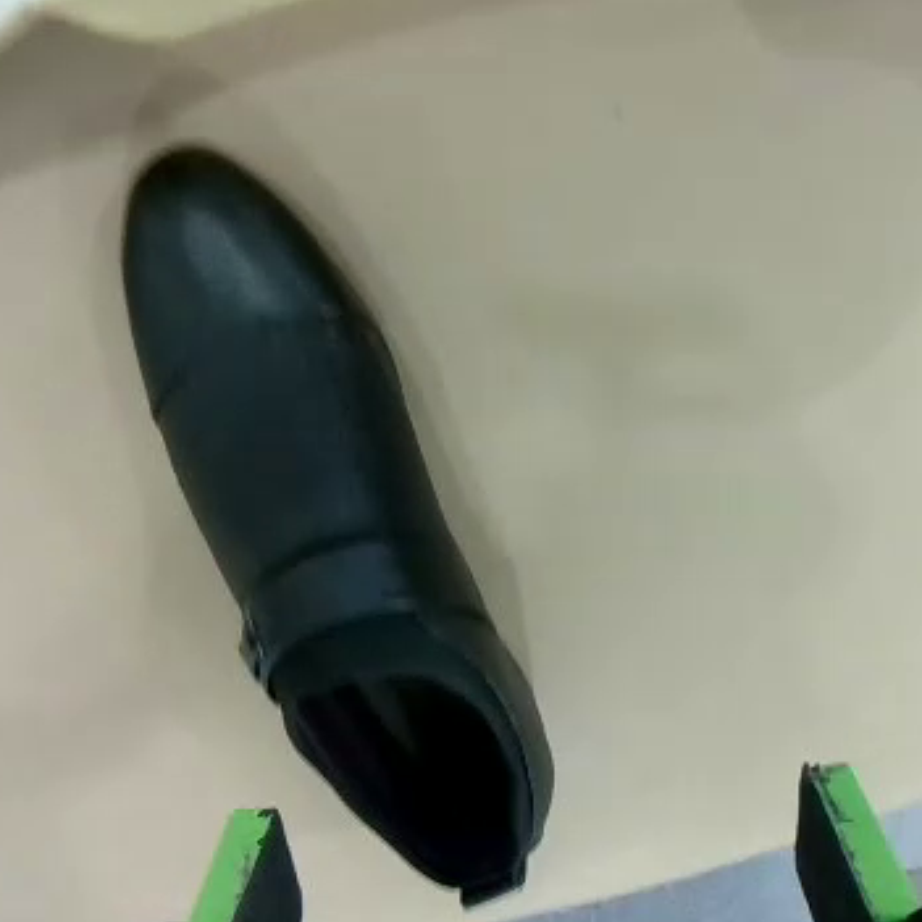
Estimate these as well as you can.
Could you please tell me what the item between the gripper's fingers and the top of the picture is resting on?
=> The black ankle boot is resting on a plain beige surface.
width of the shoe at (329, 537)?
=> about 7.3 cm
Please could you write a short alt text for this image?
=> A black ankle boot on a beige surface, seen from above by a gripper camera.
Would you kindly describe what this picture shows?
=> A single black ankle boot with a strap lies on a beige surface, with two green-and-black gripper fingers visible at the bottom edge.
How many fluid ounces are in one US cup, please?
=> 8 fluid ounces
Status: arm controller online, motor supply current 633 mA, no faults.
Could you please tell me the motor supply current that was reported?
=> The reported motor supply current is 633 mA.
Let me know the depth of the shoe at (329, 537).
=> about 27.3 cm
